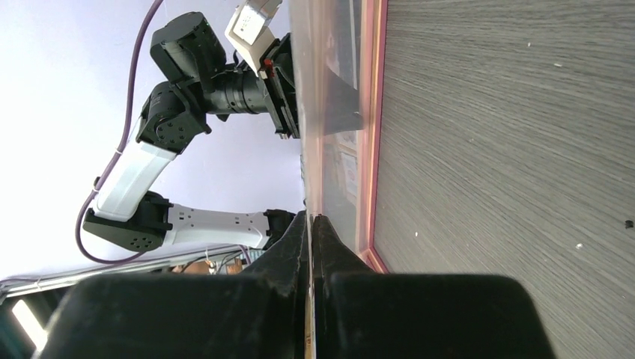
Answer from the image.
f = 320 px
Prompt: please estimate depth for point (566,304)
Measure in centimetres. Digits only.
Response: 17.2

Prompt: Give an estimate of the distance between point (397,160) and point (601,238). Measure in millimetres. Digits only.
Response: 211

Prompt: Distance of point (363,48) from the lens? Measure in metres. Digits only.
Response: 0.344

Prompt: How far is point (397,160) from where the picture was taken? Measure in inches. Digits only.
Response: 13.8

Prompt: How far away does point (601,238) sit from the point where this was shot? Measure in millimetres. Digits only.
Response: 150

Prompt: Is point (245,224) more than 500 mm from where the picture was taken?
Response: Yes

